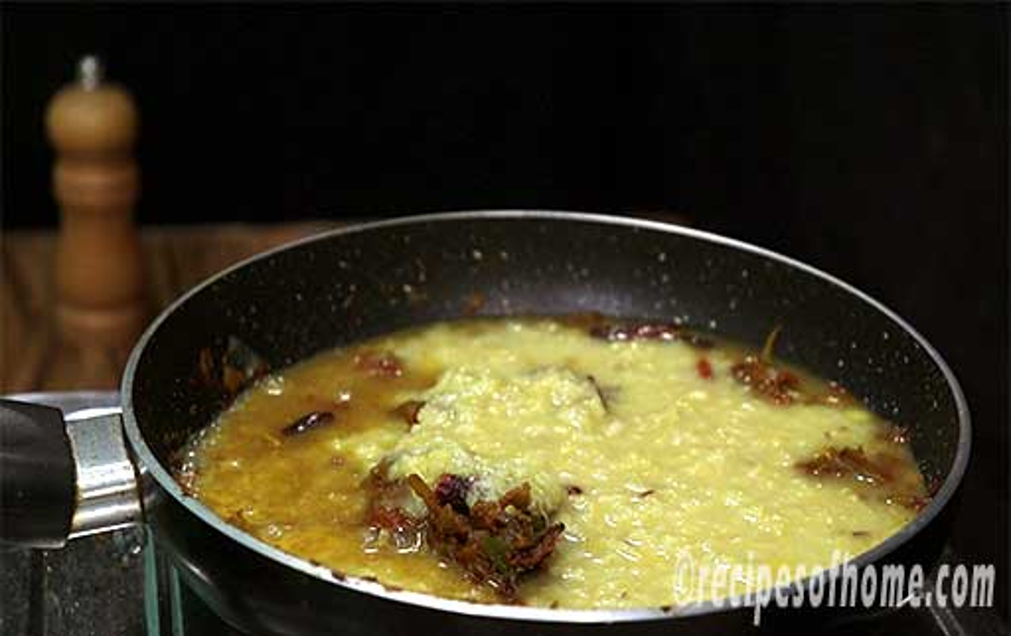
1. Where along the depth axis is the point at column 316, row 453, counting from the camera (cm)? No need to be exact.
Somewhere near 79 cm.
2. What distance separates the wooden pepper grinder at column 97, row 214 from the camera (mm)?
Approximately 1213 mm.
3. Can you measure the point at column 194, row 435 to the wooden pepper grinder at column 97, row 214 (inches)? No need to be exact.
Straight line: 17 in.
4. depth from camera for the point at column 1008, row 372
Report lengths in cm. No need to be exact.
That's 88 cm.
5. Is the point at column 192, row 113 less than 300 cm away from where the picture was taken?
yes
